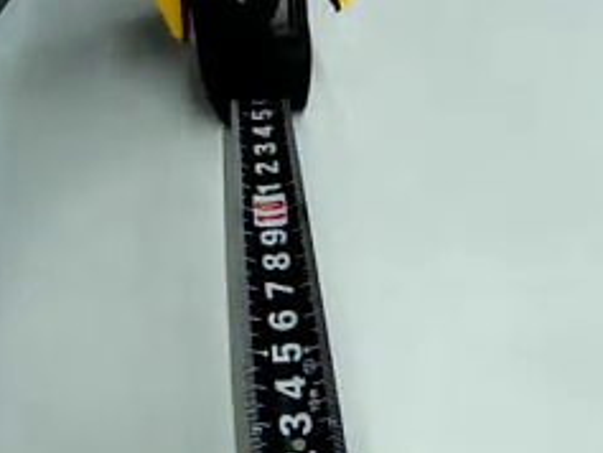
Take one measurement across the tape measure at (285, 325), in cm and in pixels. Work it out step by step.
Physical size ≈ 2.5 cm
Edges: (236, 333), (324, 319)
Apparent size = √((324 − 236)² + (333 − 319)²) = 89 px
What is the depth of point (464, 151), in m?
0.203
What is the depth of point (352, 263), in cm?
17.4
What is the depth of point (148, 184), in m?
0.201
